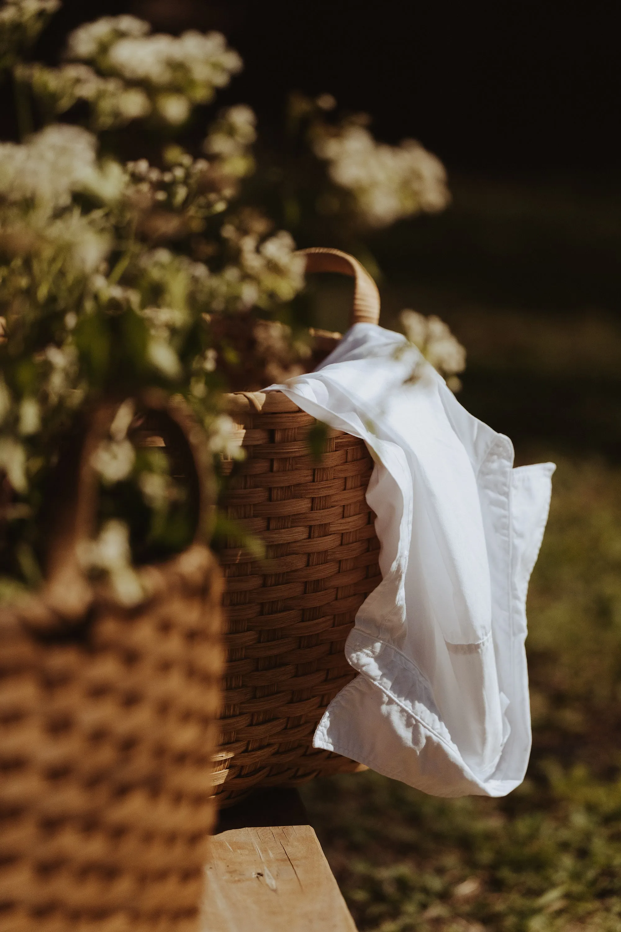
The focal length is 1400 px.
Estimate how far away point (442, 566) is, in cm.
91.4
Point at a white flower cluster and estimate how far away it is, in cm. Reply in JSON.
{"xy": [151, 67], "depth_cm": 88.0}
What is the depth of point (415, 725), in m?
0.901
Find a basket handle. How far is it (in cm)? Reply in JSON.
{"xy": [85, 500], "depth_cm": 64.3}
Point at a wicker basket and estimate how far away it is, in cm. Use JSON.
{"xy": [294, 578], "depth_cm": 86.9}
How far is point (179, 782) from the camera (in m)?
0.695
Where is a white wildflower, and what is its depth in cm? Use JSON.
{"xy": [174, 63], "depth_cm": 90.4}
